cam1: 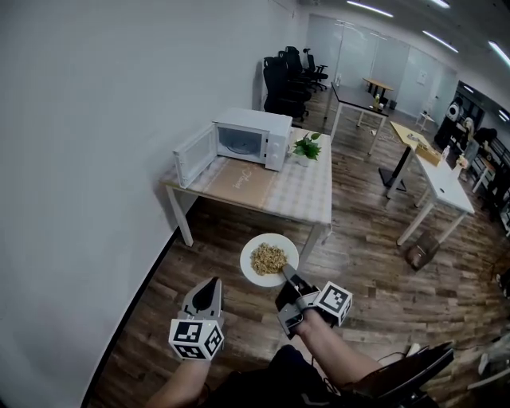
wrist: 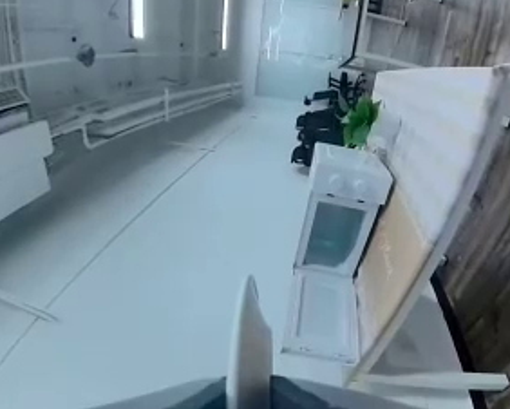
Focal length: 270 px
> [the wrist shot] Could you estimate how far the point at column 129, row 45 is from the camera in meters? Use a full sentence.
The camera's distance to the point at column 129, row 45 comes out to 3.46 m.
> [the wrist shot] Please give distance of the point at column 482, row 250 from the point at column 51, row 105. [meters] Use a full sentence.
Going straight from the point at column 482, row 250 to the point at column 51, row 105 covers 3.80 m.
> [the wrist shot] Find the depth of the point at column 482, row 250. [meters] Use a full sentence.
The point at column 482, row 250 appears at a camera distance of 1.19 m.
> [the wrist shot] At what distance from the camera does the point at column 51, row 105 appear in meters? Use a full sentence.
The camera is separated from the point at column 51, row 105 by 2.48 m.
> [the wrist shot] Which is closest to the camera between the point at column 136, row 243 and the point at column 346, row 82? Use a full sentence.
Looking at the point at column 136, row 243 and the point at column 346, row 82, the camera sits closer to the point at column 136, row 243.
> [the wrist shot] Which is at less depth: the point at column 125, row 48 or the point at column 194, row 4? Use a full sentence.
Between the point at column 125, row 48 and the point at column 194, row 4, the one closer to the camera is the point at column 125, row 48.
